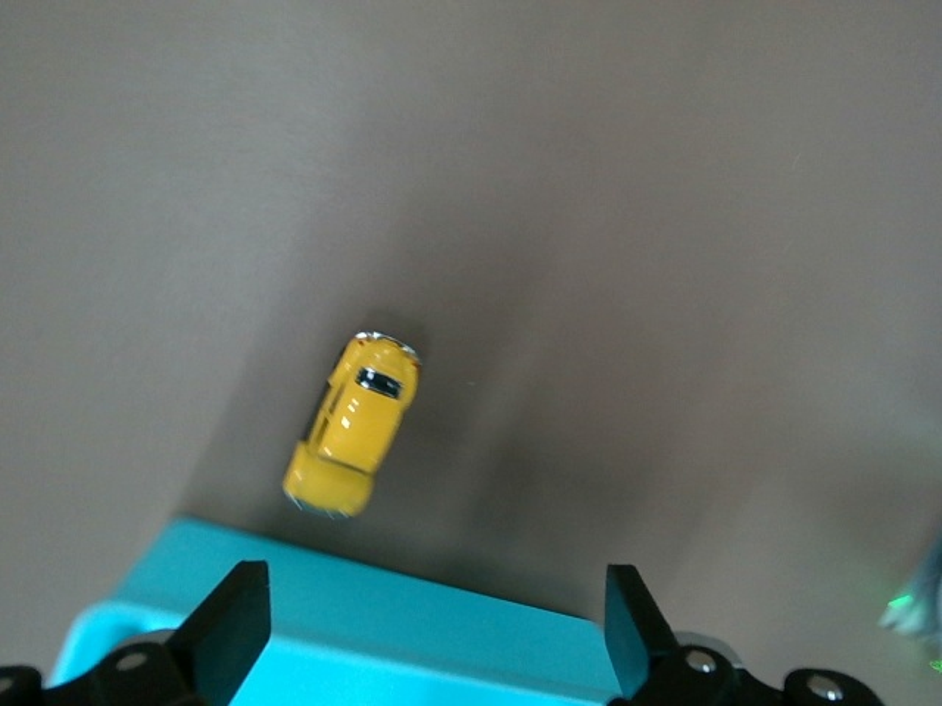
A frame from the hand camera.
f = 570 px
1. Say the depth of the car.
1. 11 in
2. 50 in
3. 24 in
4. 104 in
1
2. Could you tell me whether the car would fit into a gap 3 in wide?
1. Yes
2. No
1
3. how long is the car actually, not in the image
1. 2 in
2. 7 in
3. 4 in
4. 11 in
3
